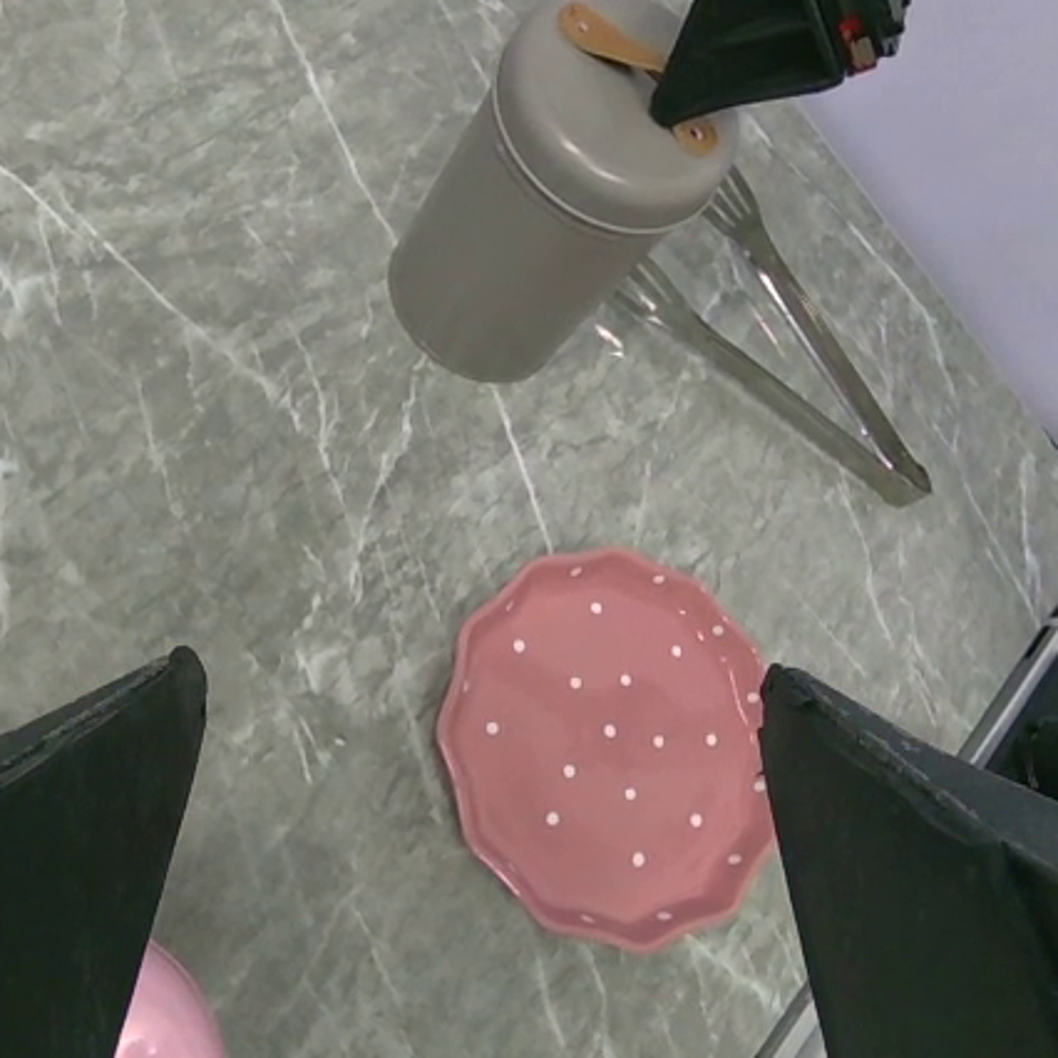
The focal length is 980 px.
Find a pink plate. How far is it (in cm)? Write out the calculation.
Pixel: (602, 709)
Endpoints: (589, 556), (617, 945)
Size in the image = sqrt((617 - 589)^2 + (945 - 556)^2) = 390 px
Real size ≈ 19.0 cm
Distance = focal length * real size / size in the image = 980 * 19.0 / 390 = 47.7 cm
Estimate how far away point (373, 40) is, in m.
0.58
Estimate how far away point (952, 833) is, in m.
0.08
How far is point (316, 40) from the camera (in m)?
0.56
